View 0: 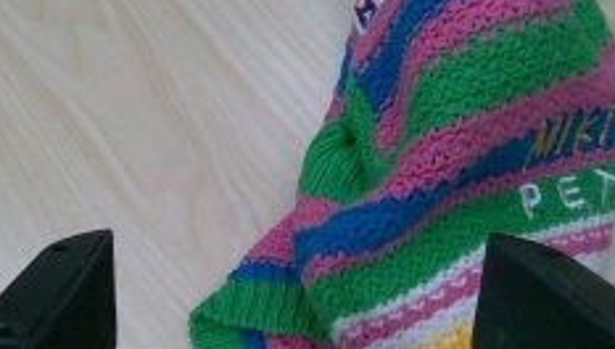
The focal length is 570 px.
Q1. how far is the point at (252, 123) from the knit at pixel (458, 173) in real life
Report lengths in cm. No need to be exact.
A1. Approx. 9 centimeters

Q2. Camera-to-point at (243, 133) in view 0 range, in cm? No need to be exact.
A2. Approx. 22 centimeters

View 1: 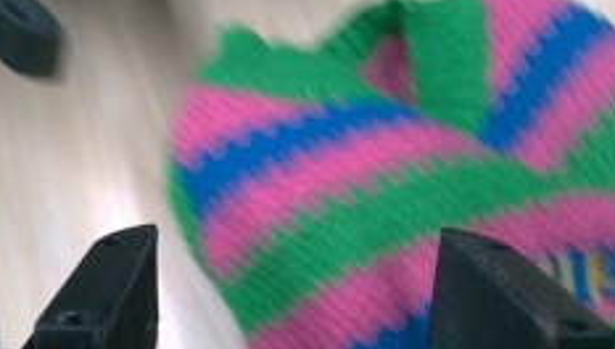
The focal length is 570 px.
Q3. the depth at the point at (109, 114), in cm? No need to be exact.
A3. Approx. 22 centimeters

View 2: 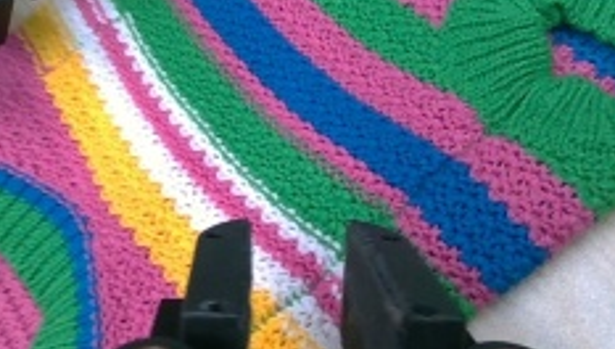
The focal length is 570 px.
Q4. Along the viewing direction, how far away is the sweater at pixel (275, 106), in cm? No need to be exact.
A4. Approx. 15 centimeters

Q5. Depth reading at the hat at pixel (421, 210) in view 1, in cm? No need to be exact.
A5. Approx. 14 centimeters

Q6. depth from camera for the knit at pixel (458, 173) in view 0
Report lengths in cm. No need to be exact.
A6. Approx. 15 centimeters

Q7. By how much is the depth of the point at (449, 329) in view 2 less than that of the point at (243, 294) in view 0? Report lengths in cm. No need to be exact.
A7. 11 centimeters

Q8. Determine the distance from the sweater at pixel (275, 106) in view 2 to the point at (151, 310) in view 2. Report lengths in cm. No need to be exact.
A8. Approx. 6 centimeters

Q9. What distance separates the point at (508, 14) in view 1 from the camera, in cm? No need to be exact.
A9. Approx. 18 centimeters

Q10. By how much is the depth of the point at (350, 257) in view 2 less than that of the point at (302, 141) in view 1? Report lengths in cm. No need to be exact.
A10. 4 centimeters

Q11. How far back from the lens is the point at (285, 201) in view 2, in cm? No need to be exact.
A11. Approx. 14 centimeters

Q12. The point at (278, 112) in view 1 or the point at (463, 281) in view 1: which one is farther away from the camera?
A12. The point at (278, 112) in view 1

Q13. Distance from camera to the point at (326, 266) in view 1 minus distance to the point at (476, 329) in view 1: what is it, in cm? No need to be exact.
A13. Approx. 4 centimeters

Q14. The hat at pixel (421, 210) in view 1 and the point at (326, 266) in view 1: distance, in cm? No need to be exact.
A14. Approx. 3 centimeters

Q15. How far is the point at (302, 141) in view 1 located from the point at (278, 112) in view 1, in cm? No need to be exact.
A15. Approx. 1 centimeter

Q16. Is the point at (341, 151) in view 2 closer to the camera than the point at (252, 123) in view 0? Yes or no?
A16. Yes

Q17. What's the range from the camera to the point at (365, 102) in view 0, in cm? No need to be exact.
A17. Approx. 17 centimeters

